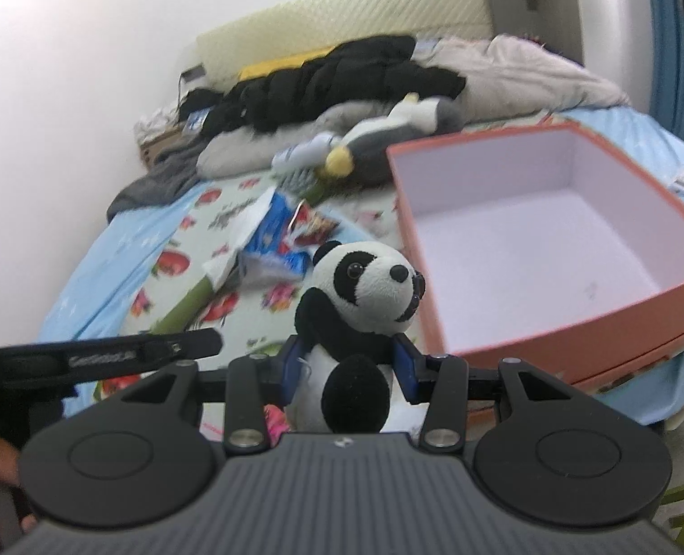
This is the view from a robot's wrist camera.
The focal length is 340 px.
Distance (point [224, 243], the panda plush at pixel [362, 308]) - 51.7 cm.
depth to the panda plush at pixel [362, 308] - 13.8 cm.
point [371, 361] depth from viewpoint - 12.4 cm.
nearest pick (point [104, 161], point [102, 485]) - Point [102, 485].
line length point [506, 15] to point [104, 161] - 256.7 cm.
measured depth of point [505, 396] - 8.0 cm.
point [224, 243]-point [506, 15] closer to camera - Point [224, 243].
